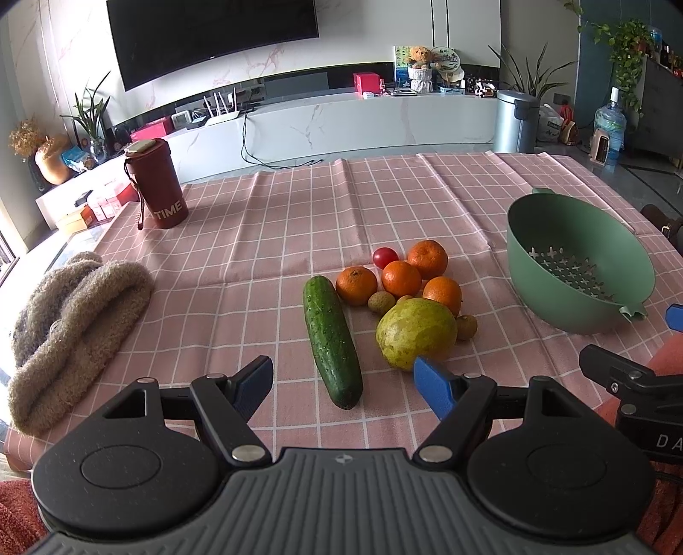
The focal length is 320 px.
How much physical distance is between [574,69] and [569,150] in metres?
0.718

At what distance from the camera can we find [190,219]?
1.715ft

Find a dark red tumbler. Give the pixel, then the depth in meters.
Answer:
(157, 184), 0.455 meters

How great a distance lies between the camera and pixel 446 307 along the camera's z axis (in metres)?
0.260

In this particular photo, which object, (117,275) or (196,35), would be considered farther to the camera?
(196,35)

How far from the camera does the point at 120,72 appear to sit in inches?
49.85

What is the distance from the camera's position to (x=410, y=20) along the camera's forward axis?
135.5cm

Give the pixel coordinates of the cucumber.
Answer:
[332, 339]

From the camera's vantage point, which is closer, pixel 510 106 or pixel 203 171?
pixel 510 106

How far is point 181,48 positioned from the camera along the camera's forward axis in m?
1.225

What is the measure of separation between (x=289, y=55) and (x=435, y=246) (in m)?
1.752

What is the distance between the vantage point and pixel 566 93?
5.420 ft

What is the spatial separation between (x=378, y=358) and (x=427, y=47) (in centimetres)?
197.1

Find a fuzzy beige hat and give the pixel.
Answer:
(68,324)

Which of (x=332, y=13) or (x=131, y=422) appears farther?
(x=332, y=13)

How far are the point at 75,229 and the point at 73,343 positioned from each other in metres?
1.952

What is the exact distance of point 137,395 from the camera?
78 mm

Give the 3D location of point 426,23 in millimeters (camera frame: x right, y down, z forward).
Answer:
(497, -1555, 1368)

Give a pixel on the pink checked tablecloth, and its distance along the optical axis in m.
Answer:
[265, 238], 0.448 m

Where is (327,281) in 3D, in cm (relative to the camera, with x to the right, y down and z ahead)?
(-1.6, -0.3, 33.0)

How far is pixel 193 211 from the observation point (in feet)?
1.785
